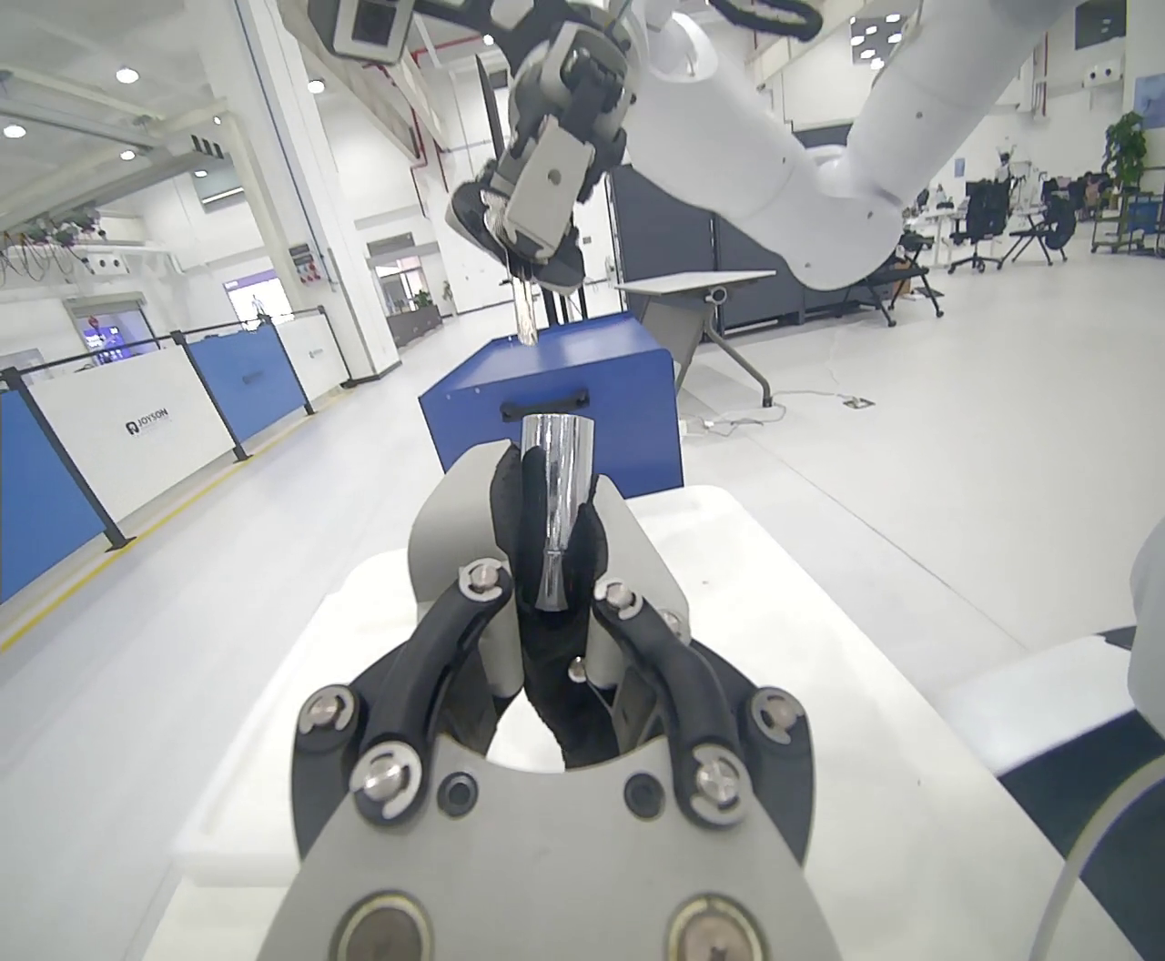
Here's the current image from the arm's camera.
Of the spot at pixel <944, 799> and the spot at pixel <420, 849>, the spot at pixel <420, 849> is higher.
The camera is 326 millimetres above the table.
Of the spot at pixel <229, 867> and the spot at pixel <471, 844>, the spot at pixel <229, 867> is lower.
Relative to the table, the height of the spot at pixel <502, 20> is 450 millimetres.
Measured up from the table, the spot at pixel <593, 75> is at 395 millimetres.
